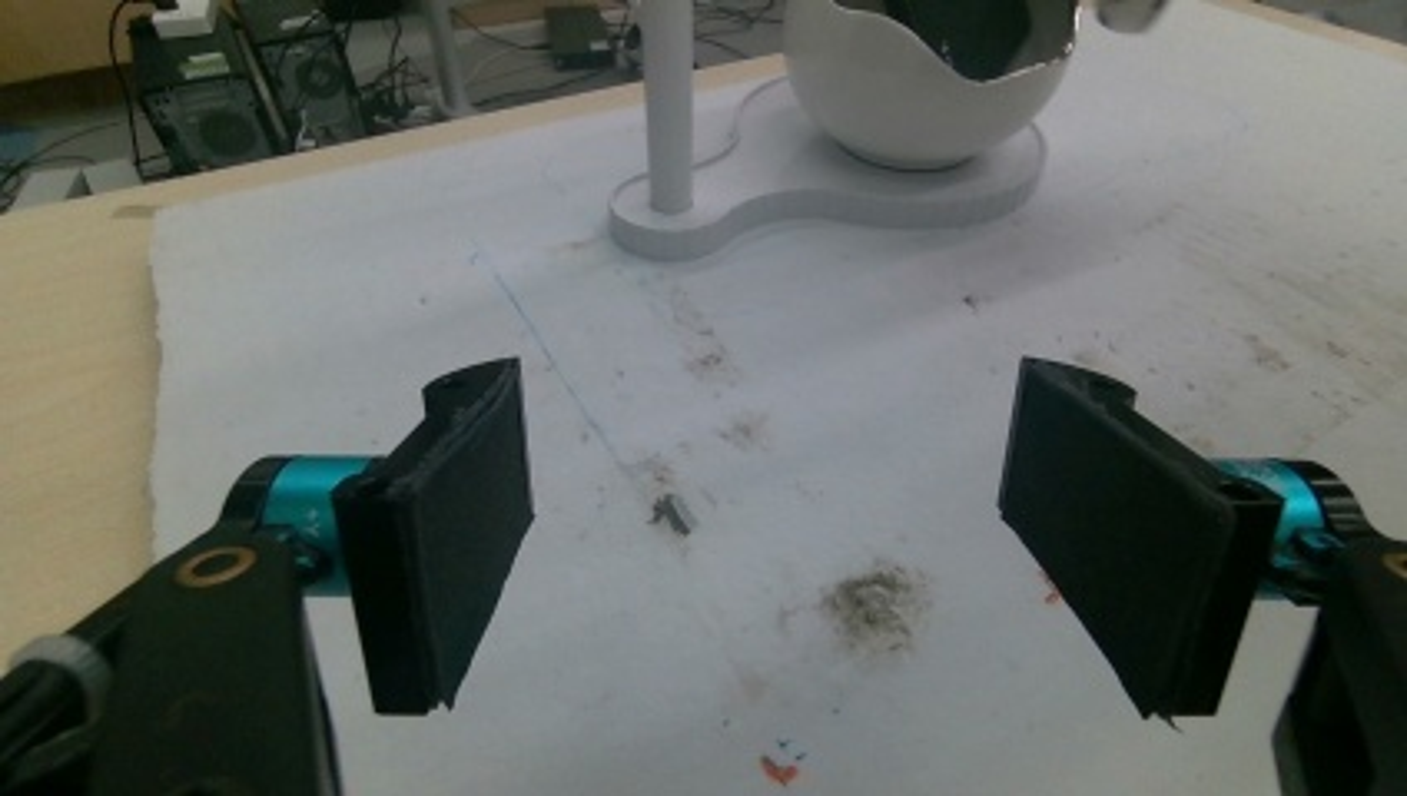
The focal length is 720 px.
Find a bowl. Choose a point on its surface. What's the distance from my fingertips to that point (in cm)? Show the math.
Where the fingertips would meet: pixel (765, 445), depth ≈ 11.4 cm
Bowl: pixel (924, 87), depth ≈ 30.7 cm
Forward = object depth - fingertip depth = 30.7 - 11.4 = 19.3 cm
Right of the fingertips ≈ 8.5 cm
Down from the fingertips ≈ -14.0 cm
Distance = √(forward² + right² + down²) = √(19.3² + 8.5² + (-14.0)²) = 25.3 cm
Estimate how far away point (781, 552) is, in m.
0.220
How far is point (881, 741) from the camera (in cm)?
18.1
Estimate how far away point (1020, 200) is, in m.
0.362
